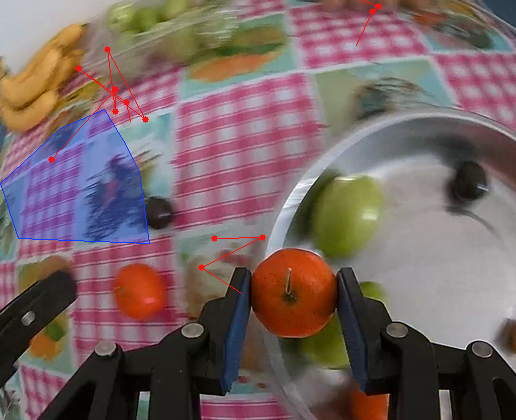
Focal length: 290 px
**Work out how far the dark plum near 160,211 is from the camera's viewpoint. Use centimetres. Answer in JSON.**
{"value_cm": 20.9}

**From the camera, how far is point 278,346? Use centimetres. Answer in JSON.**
{"value_cm": 14.6}

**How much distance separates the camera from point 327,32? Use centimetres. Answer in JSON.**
{"value_cm": 25.1}

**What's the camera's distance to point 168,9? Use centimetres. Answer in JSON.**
{"value_cm": 28.6}

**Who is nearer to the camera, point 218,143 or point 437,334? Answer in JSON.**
{"value": "point 437,334"}

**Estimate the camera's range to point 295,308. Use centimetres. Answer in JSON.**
{"value_cm": 11.1}

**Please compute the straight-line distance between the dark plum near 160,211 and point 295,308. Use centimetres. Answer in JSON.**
{"value_cm": 13.7}

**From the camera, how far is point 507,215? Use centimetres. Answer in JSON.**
{"value_cm": 15.4}

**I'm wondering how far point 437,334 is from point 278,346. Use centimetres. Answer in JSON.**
{"value_cm": 10.3}

